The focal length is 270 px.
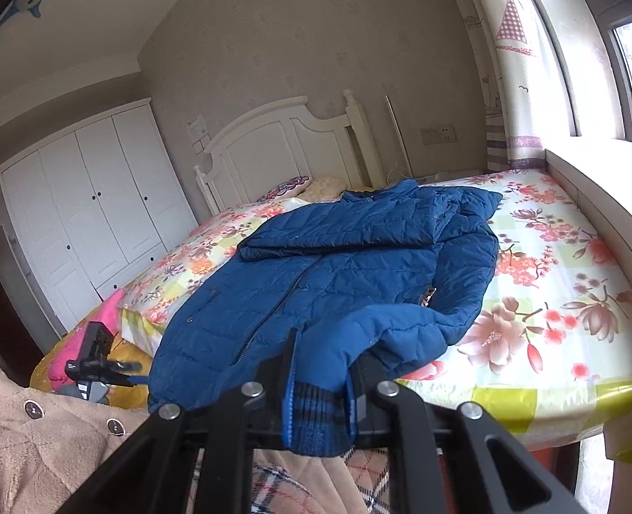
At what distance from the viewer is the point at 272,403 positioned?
0.072 metres

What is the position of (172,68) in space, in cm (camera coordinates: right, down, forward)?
(-128.8, -171.2, 177.6)

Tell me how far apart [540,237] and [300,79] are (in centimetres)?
155.4

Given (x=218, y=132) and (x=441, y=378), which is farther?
(x=218, y=132)

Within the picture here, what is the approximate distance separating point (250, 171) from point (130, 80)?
1.985 metres

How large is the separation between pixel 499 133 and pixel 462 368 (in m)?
1.002

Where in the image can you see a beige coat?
[34, 457]

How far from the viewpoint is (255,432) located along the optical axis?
0.061 meters

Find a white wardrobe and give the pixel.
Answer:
(87,208)

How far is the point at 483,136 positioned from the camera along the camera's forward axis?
1068 mm

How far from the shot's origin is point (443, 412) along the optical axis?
6.5 centimetres

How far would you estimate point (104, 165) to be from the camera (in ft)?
5.971

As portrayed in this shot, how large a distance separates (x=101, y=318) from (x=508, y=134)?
1.569 m

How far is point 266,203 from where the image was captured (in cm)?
97.2

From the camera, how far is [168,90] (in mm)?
1935

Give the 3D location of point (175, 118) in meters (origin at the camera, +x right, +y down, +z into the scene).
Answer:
(-1.301, -1.301, 2.062)

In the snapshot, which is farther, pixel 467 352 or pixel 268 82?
pixel 268 82

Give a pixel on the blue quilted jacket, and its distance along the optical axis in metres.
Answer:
(322, 266), 0.413 metres

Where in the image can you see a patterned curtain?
[508,67]

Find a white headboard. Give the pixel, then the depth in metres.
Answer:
(287, 138), 1.607 metres

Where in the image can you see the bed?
[588,288]

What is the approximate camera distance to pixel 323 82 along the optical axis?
4.390 ft

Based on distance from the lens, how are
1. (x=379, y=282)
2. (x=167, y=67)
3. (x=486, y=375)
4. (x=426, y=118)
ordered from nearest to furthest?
(x=486, y=375) < (x=379, y=282) < (x=426, y=118) < (x=167, y=67)
